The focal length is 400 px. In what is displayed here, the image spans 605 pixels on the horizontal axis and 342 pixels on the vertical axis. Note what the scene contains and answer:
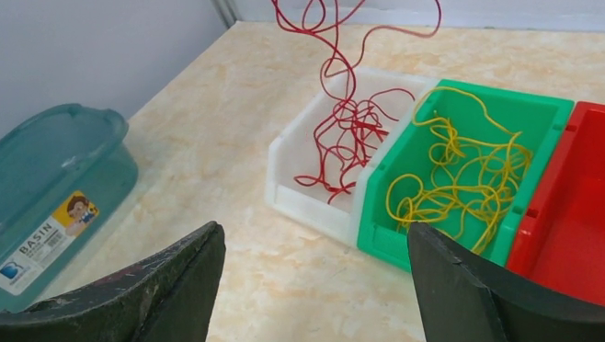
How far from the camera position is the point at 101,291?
84 millimetres

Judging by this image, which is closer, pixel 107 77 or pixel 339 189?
pixel 339 189

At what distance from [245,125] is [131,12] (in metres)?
0.34

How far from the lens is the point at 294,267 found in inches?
15.57

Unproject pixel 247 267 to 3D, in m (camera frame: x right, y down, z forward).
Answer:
(-0.056, 0.100, 0.415)

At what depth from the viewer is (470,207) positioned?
1.189 ft

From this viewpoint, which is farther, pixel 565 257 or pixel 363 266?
pixel 363 266

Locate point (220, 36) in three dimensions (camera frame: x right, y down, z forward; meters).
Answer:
(-0.179, -0.296, 0.888)

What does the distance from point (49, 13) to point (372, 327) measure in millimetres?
661

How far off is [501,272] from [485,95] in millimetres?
303

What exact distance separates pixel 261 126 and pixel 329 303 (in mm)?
294

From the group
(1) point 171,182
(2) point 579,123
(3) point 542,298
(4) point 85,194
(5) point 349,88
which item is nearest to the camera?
(3) point 542,298

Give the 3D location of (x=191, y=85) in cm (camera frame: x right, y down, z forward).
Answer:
(-19.6, -15.2, 72.4)

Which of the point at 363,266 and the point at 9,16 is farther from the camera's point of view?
the point at 9,16

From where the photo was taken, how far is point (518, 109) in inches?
13.31

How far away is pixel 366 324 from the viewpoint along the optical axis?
333 millimetres

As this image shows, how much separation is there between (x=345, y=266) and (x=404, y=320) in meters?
0.08

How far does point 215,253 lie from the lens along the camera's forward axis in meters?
0.14

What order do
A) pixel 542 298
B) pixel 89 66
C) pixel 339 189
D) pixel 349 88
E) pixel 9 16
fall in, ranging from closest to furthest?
pixel 542 298 < pixel 339 189 < pixel 349 88 < pixel 9 16 < pixel 89 66

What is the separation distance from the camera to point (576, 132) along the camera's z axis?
292mm

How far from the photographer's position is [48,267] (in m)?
0.48

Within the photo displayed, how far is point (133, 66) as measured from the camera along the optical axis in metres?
0.75

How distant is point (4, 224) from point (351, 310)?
1.811ft
